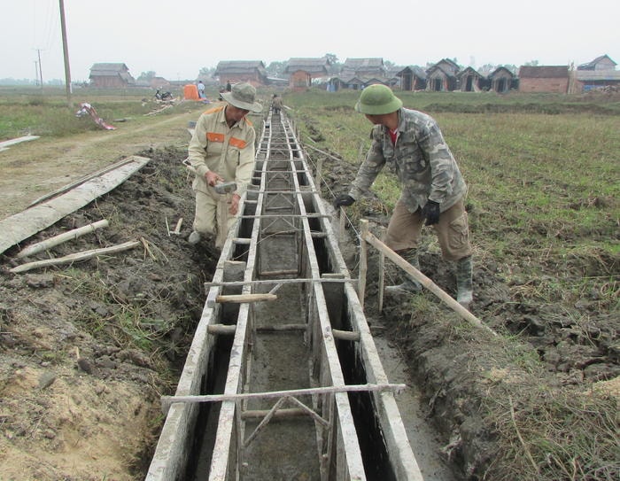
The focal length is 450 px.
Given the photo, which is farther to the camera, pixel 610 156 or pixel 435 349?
pixel 610 156

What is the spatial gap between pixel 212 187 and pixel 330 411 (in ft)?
8.85

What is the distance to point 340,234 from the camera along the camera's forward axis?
5.50 m

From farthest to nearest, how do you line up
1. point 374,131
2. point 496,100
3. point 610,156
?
1. point 496,100
2. point 610,156
3. point 374,131

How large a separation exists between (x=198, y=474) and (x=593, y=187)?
7935 mm

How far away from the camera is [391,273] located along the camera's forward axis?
4.74 m

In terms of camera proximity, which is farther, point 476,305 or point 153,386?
point 476,305

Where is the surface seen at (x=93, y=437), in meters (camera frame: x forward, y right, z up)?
(2.36, -1.12, -1.02)

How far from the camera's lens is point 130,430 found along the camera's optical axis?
258 centimetres

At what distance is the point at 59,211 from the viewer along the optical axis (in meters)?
4.37

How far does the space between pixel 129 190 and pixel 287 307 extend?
105 inches

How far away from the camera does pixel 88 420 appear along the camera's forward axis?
2395 mm

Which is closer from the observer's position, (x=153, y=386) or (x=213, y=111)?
(x=153, y=386)

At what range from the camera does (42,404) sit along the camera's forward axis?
2301 mm

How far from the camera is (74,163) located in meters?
7.67

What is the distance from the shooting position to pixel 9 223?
3.84 meters

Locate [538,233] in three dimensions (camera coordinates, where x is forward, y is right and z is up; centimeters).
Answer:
(573, 289, 9)

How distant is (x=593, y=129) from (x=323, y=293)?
15739 millimetres

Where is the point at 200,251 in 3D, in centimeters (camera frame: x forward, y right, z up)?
(535, -129, -12)

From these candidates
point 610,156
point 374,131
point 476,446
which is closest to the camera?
point 476,446

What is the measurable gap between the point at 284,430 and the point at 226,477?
3.76 feet

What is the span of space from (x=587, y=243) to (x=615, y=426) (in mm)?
3667

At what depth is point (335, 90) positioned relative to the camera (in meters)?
59.5
